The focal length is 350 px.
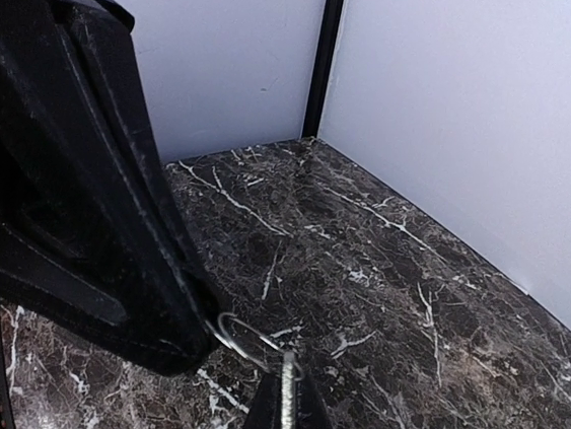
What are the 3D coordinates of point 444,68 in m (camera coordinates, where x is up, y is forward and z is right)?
(0.267, 0.555, 0.293)

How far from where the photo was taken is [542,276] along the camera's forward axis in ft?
1.594

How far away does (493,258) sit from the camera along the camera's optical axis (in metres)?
0.561

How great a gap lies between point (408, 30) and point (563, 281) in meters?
0.546

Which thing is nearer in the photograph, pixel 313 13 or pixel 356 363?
pixel 356 363

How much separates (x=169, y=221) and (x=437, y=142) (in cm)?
64.6

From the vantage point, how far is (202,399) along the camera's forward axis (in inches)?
3.05

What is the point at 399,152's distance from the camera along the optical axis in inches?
27.24

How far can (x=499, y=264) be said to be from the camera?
0.553 m

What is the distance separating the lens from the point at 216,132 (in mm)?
738

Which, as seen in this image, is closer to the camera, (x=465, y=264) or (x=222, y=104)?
(x=465, y=264)

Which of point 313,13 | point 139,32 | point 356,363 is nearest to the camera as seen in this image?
point 356,363

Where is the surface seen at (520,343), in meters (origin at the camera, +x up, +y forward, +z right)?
(-0.187, 0.400, 0.340)

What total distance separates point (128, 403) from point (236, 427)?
0.108 m

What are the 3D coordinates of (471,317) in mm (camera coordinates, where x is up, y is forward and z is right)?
(-147, 432, 264)

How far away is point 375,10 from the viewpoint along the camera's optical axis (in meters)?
0.634

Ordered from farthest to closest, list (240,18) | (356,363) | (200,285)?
(240,18) → (356,363) → (200,285)

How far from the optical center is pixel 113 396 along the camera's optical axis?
28.1 cm

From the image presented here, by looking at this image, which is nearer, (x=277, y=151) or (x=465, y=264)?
(x=465, y=264)

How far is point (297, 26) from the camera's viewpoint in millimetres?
701

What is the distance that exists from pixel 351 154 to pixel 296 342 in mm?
537

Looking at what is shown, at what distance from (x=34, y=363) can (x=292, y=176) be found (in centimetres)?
53.0

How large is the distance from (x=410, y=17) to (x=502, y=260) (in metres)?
0.494
